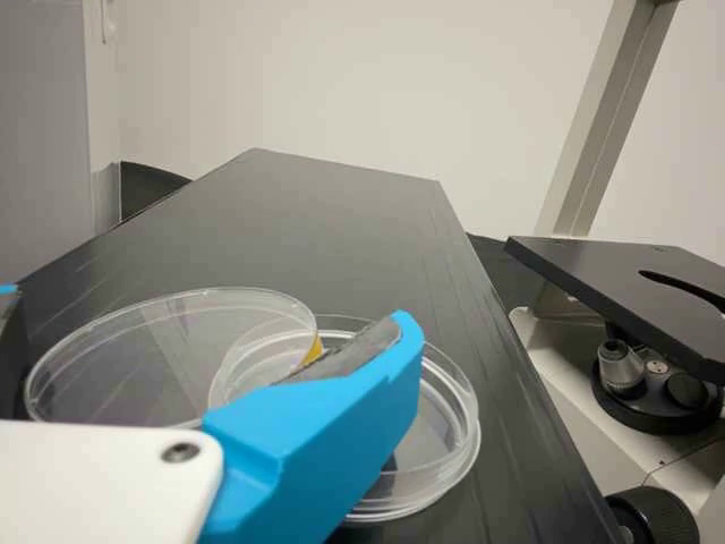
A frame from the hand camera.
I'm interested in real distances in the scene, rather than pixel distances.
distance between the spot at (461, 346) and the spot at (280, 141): 88.4 cm.
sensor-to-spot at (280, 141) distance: 104.3 cm.
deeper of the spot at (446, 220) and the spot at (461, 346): The spot at (446, 220).
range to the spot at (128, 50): 101.4 cm.
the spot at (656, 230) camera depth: 102.3 cm.
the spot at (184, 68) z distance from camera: 101.3 cm.
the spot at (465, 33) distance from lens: 93.0 cm.
